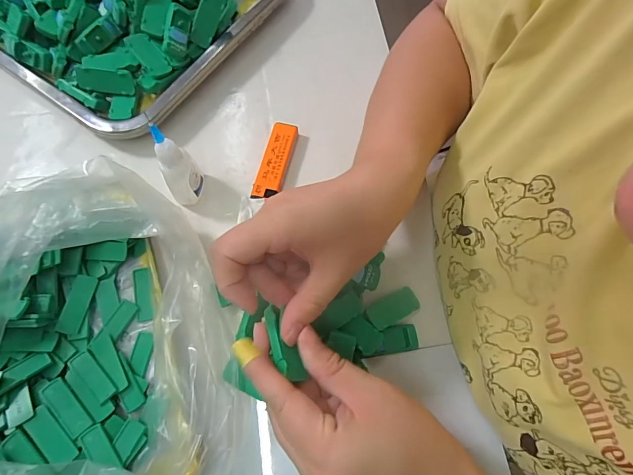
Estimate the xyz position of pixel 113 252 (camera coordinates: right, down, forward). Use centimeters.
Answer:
(-15.8, 1.2, 29.5)

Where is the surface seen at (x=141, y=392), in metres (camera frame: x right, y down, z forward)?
(-0.123, 0.109, 0.266)

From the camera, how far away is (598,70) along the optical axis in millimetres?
194

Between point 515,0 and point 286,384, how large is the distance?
0.866ft

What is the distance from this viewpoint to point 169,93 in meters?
0.338

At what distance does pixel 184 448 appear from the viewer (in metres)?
0.227

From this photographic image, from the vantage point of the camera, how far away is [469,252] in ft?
0.879

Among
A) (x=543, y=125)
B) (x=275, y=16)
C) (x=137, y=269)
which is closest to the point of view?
(x=543, y=125)

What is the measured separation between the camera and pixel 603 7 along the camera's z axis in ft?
0.631

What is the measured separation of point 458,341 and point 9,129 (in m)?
0.433

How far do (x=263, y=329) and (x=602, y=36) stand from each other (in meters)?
0.242

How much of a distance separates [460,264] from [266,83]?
253mm

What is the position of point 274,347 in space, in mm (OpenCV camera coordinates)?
(-24, 63, 217)

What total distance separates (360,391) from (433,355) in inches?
4.45

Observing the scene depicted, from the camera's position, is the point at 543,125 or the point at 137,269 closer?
the point at 543,125

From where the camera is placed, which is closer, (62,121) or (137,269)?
(137,269)

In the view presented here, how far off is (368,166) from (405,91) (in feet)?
0.279

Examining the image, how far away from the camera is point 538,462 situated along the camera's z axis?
233 millimetres

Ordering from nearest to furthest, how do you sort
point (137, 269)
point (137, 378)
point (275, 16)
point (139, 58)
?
1. point (137, 378)
2. point (137, 269)
3. point (139, 58)
4. point (275, 16)

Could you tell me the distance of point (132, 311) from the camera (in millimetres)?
289

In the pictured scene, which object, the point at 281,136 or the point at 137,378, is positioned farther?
the point at 281,136

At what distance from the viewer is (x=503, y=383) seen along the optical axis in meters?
0.237

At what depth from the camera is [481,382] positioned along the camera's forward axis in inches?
10.12
